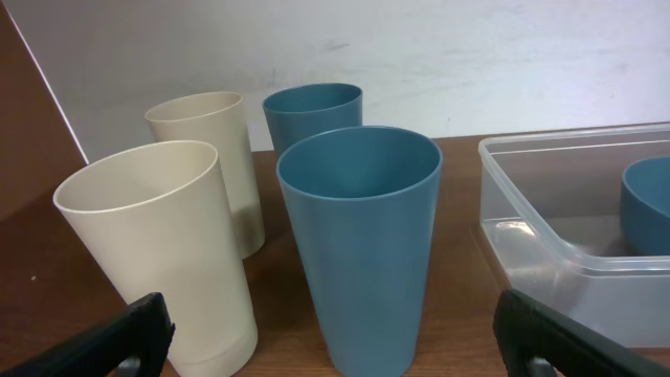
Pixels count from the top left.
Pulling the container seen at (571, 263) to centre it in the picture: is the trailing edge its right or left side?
right
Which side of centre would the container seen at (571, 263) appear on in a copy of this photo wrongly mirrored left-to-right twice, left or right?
right
